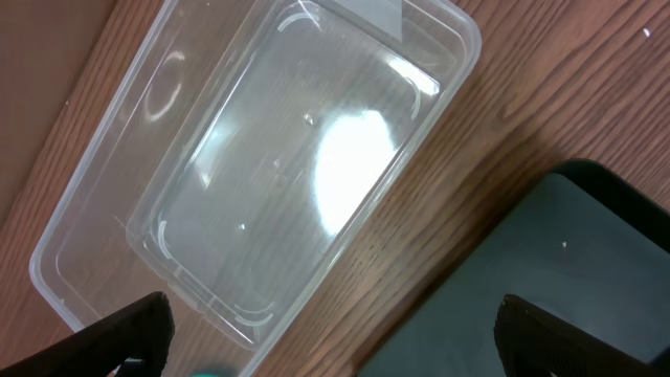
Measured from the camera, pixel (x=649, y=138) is 25 cm away.
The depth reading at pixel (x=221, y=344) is 34 cm.
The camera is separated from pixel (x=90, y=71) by 36 cm.
